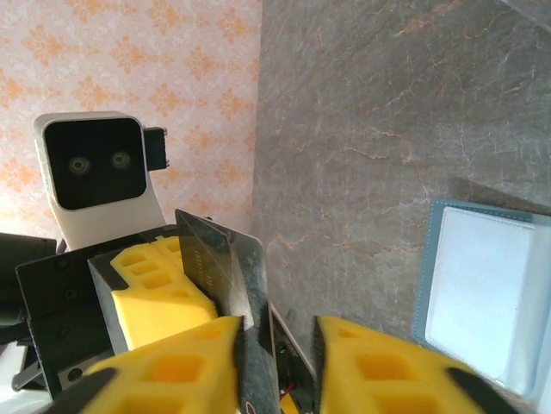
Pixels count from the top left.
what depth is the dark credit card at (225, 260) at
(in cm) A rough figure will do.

I'd say 10 cm.

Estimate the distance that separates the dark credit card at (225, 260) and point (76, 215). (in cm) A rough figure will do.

~10 cm

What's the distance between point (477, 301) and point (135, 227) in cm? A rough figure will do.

Estimated: 20 cm.

